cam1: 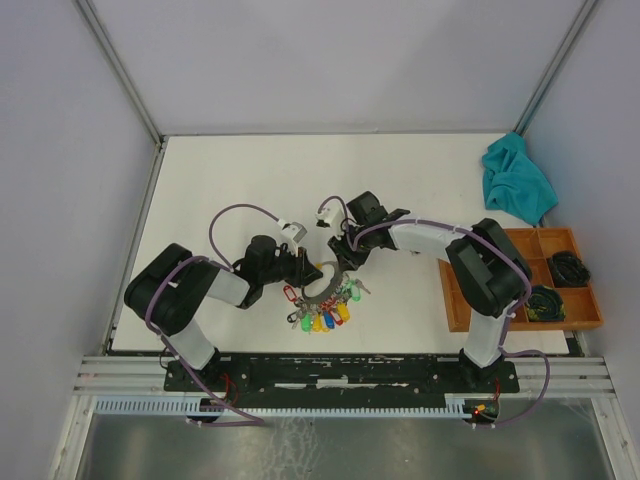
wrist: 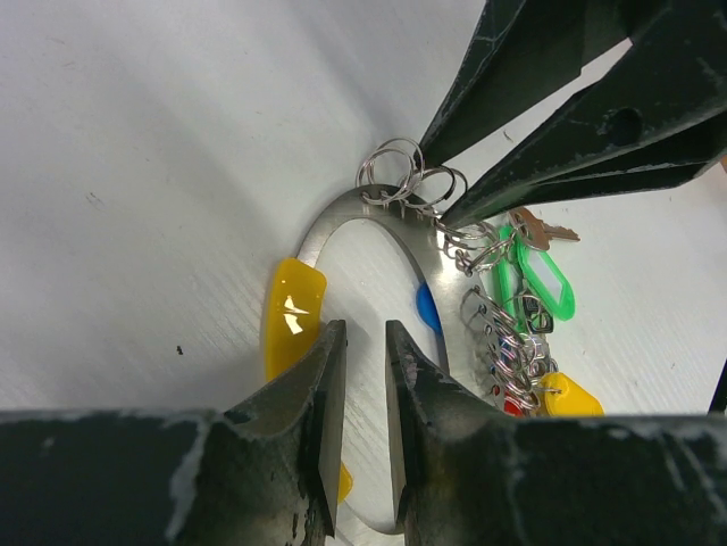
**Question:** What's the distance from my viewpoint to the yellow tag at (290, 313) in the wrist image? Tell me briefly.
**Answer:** That's 143 mm.

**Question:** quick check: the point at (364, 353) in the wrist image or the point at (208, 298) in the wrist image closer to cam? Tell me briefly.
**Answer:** It looks like the point at (208, 298) in the wrist image is nearer.

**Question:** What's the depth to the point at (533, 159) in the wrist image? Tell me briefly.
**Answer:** Maybe 119 mm.

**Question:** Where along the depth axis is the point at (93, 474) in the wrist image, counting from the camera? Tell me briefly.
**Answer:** 31 mm or so.

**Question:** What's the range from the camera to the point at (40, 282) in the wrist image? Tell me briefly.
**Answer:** I'd estimate 113 mm.

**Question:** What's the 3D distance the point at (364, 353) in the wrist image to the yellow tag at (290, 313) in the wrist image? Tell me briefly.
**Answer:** My estimate is 31 mm.

